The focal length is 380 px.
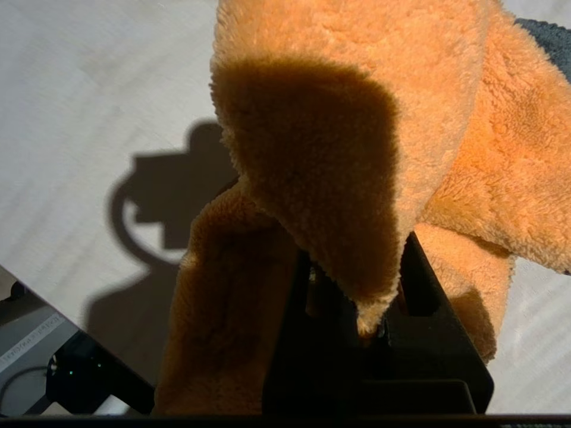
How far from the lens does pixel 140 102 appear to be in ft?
0.72

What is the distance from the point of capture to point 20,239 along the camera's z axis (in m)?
0.24

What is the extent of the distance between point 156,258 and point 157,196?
0.04m

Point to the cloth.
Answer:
(419,119)

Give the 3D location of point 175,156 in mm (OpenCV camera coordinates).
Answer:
(-62, -32, 224)

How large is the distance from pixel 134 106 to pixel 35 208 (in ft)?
0.28

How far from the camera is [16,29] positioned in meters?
0.21

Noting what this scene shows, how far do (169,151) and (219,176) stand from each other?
3.1 cm

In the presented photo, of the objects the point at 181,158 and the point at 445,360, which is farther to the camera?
the point at 181,158

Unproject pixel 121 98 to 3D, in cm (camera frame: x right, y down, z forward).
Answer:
(-8.9, -6.3, 22.0)

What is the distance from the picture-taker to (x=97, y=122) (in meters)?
0.23

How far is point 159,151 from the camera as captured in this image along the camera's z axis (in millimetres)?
225

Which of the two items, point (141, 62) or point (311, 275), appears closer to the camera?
point (311, 275)

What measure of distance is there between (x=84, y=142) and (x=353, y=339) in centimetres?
21.0

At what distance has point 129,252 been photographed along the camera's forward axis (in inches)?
9.16

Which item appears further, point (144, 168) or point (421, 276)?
point (144, 168)

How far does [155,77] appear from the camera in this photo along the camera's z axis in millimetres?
214

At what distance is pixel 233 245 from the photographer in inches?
4.25
